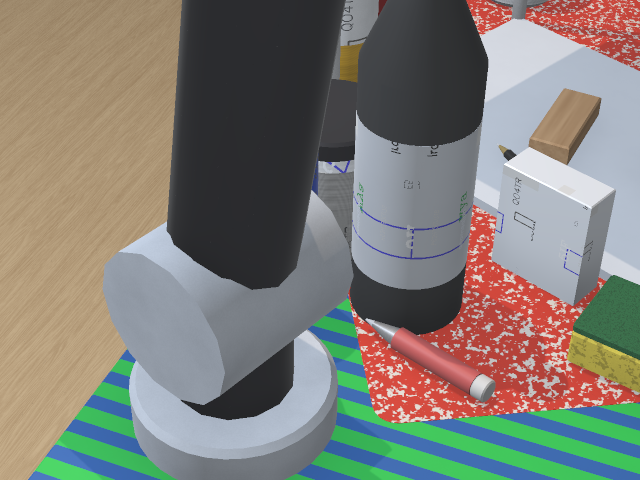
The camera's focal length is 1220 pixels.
1. farther from camera: the point at (262, 148) or the block at (565, 125)?
block at (565, 125)
2. Depth-wise, the point at (491, 122) or the marker at (436, 361): which comes first?
marker at (436, 361)
3. Pick the farther one: the point at (437, 20) or the box at (552, 225).
box at (552, 225)
